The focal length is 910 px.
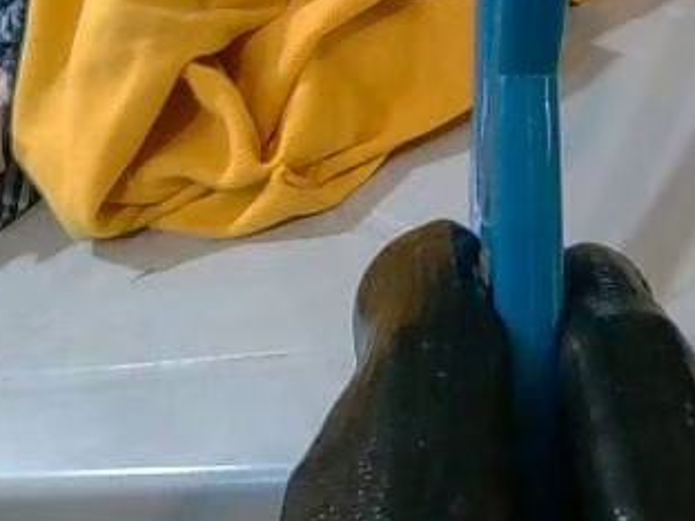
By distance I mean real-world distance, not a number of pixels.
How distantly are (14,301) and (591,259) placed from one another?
203 mm

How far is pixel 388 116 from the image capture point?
0.767ft

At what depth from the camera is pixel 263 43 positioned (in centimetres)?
23.9

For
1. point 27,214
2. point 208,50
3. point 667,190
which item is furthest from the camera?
point 27,214

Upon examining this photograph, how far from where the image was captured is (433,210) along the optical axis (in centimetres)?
21.4

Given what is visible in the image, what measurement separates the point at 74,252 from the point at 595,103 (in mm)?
152

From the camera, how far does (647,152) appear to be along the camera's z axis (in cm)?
20.3

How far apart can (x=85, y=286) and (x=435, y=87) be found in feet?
0.353

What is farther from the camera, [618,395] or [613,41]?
[613,41]

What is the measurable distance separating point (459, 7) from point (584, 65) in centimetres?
3.9

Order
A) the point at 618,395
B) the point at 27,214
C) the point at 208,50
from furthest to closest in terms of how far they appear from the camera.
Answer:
the point at 27,214
the point at 208,50
the point at 618,395

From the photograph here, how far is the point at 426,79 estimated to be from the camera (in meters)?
0.234

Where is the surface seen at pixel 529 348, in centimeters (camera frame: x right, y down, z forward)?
(1.6, 0.8, 7.8)

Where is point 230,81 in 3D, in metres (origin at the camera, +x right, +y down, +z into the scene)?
(-0.029, -0.046, 0.230)

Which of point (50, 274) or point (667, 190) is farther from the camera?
point (50, 274)

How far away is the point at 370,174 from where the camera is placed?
0.234 metres

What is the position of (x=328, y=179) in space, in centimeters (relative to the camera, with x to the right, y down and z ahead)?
(-0.4, -2.1, 22.8)

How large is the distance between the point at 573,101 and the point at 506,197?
15.8 cm

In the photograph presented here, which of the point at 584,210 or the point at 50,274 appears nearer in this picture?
the point at 584,210

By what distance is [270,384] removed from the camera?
18.8 centimetres

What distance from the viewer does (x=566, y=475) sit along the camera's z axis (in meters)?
0.070

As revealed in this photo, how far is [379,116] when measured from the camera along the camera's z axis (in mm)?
233
